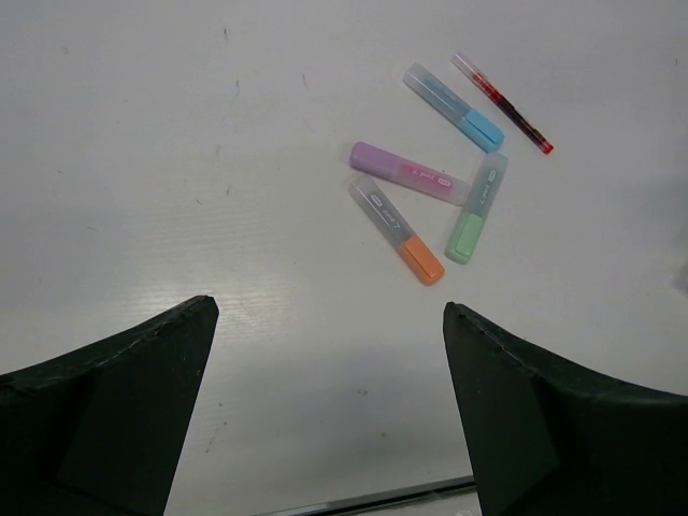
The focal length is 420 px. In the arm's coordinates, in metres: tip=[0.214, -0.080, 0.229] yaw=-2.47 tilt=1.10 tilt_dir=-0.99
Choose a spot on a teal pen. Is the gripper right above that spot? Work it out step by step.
Teal pen: at (467, 231)
Where the gripper would land: (293, 335)
Gap right in the picture ≈ 0.156 m
Gap up in the picture ≈ 0.097 m
Picture right, in the arm's axes = (cos(yaw), sin(yaw)) = (cos(-2.47), sin(-2.47)) = (-0.783, -0.622)
Picture up, in the arm's axes = (-sin(yaw), cos(yaw)) = (0.622, -0.783)
Move = gap right × picture right + gap up × picture up = 0.156 × (-0.783, -0.622) + 0.097 × (0.622, -0.783) = (-0.062, -0.173) m
New position = tip + move = (0.214, -0.080) + (-0.062, -0.173) = (0.152, -0.253) m
Length of the move = √((-0.062)² + (-0.173)²) = 0.184 m
Lined up (within 0.02 m)? 0.184 ≥ 0.02, so no
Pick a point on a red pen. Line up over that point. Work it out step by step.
Red pen: at (459, 59)
Where the gripper would land: (293, 335)
Gap right in the picture ≈ 0.161 m
Gap up in the picture ≈ 0.285 m
Picture right, in the arm's axes = (cos(yaw), sin(yaw)) = (cos(-2.47), sin(-2.47)) = (-0.783, -0.622)
Picture up, in the arm's axes = (-sin(yaw), cos(yaw)) = (0.622, -0.783)
Move = gap right × picture right + gap up × picture up = 0.161 × (-0.783, -0.622) + 0.285 × (0.622, -0.783) = (0.051, -0.323) m
New position = tip + move = (0.214, -0.080) + (0.051, -0.323) = (0.265, -0.403) m
Length of the move = √(0.051² + (-0.323)²) = 0.327 m
Lined up before the move (within 0.02 m)? 0.327 ≥ 0.02, so no
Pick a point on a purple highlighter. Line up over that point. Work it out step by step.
Purple highlighter: at (369, 158)
Where the gripper would land: (293, 335)
Gap right in the picture ≈ 0.063 m
Gap up in the picture ≈ 0.159 m
Picture right, in the arm's axes = (cos(yaw), sin(yaw)) = (cos(-2.47), sin(-2.47)) = (-0.783, -0.622)
Picture up, in the arm's axes = (-sin(yaw), cos(yaw)) = (0.622, -0.783)
Move = gap right × picture right + gap up × picture up = 0.063 × (-0.783, -0.622) + 0.159 × (0.622, -0.783) = (0.050, -0.164) m
New position = tip + move = (0.214, -0.080) + (0.050, -0.164) = (0.264, -0.244) m
Length of the move = √(0.050² + (-0.164)²) = 0.171 m
Lined up before the move (within 0.02 m)? 0.171 ≥ 0.02, so no
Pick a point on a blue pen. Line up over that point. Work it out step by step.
Blue pen: at (419, 80)
Where the gripper would land: (293, 335)
Gap right in the picture ≈ 0.114 m
Gap up in the picture ≈ 0.248 m
Picture right, in the arm's axes = (cos(yaw), sin(yaw)) = (cos(-2.47), sin(-2.47)) = (-0.783, -0.622)
Picture up, in the arm's axes = (-sin(yaw), cos(yaw)) = (0.622, -0.783)
Move = gap right × picture right + gap up × picture up = 0.114 × (-0.783, -0.622) + 0.248 × (0.622, -0.783) = (0.065, -0.265) m
New position = tip + move = (0.214, -0.080) + (0.065, -0.265) = (0.279, -0.345) m
Length of the move = √(0.065² + (-0.265)²) = 0.273 m
Lined up before the move (within 0.02 m)? 0.273 ≥ 0.02, so no
